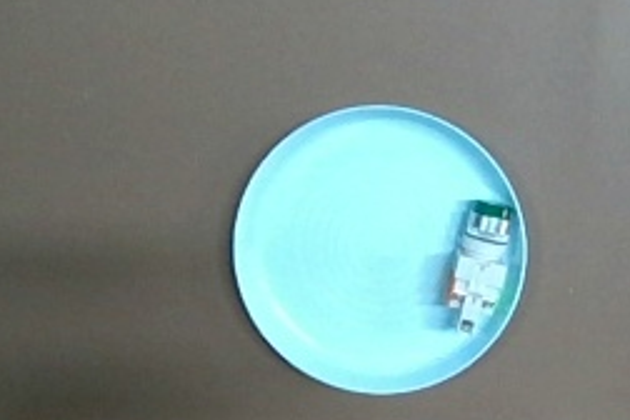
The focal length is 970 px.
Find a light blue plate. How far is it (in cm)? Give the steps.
Position in the image: (351, 213)
Edges: (278, 146), (484, 353)
Size in pixels = √((484 - 278)² + (353 - 146)²) = 292 px
Actual size ≈ 18.6 cm
Depth = focal length × actual size / size in pixels = 970 × 18.6 / 292 = 61.8 cm
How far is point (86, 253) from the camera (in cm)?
63.5
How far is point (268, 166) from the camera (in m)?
0.611
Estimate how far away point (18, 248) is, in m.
0.636
